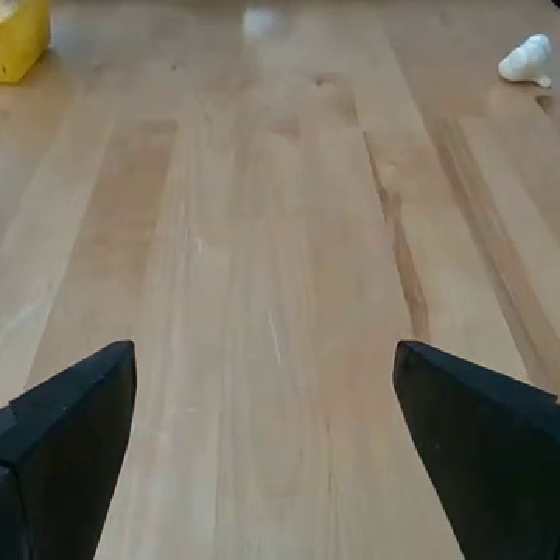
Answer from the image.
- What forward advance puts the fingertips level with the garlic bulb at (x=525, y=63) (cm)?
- 34.3 centimetres
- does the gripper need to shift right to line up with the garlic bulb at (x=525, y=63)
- yes
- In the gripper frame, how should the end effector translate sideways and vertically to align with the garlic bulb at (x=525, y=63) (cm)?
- right: 23.4 centimetres and up: 8.7 centimetres
